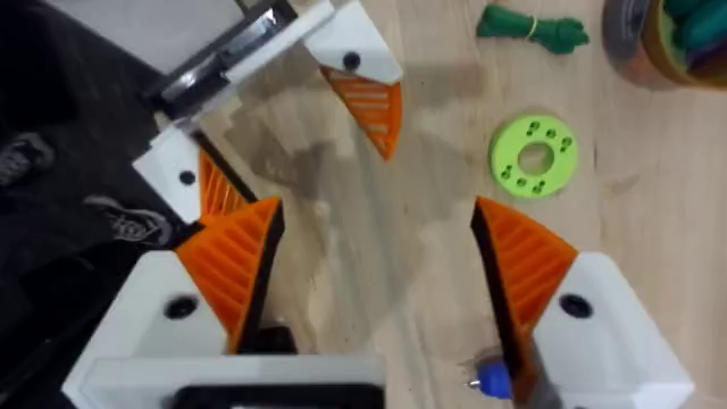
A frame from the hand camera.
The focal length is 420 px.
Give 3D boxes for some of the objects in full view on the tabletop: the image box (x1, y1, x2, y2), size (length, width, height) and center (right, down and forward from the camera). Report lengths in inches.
- lime green plastic ring: [490, 115, 578, 199]; [3.5, 3.3, 0.8]; [6.8, -2.0, 17.0] in

